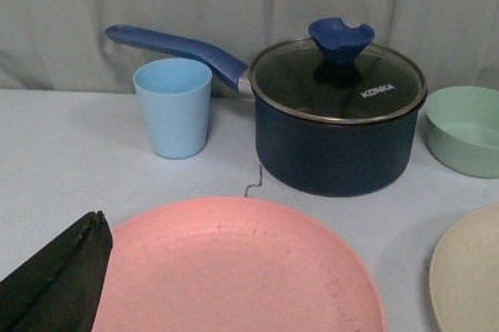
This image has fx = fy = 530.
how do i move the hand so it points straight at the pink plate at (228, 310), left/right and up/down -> Left: 37 mm, then down: 255 mm.
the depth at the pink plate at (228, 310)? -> Roughly 389 mm.
